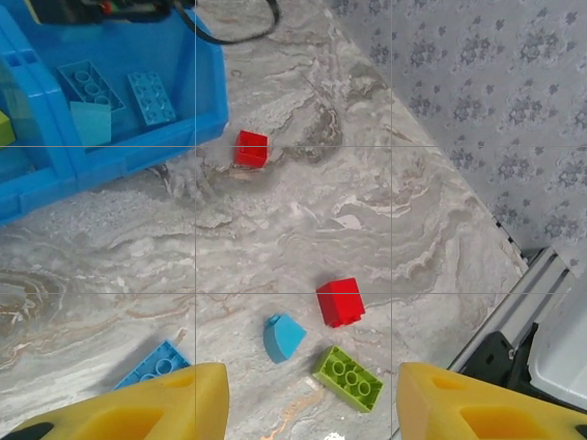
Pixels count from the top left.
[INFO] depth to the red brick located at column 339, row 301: 15.7 inches
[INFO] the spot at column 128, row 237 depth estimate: 14.8 inches
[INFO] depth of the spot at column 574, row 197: 22.5 inches
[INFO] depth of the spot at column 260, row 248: 16.7 inches
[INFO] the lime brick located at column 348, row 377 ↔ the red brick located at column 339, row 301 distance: 2.9 inches
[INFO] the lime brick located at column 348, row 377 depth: 15.3 inches
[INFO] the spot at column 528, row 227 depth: 25.2 inches
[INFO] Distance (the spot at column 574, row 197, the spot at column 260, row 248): 18.4 inches
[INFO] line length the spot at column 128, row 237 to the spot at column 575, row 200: 23.4 inches
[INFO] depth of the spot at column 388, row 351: 17.0 inches
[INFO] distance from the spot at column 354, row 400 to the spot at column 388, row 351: 3.2 inches
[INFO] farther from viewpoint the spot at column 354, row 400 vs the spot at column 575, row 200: the spot at column 575, row 200
